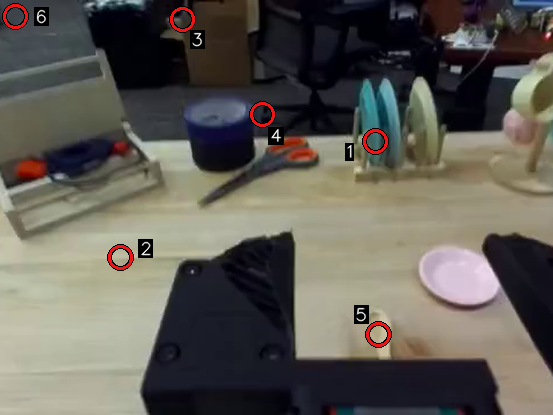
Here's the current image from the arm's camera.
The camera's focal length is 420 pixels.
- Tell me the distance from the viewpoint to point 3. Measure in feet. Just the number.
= 10
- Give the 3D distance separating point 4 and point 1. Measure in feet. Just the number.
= 7
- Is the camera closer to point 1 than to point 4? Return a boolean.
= true
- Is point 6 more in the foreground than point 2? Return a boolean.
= false
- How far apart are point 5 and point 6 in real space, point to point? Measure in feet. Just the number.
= 19
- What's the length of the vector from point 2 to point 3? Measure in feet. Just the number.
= 9
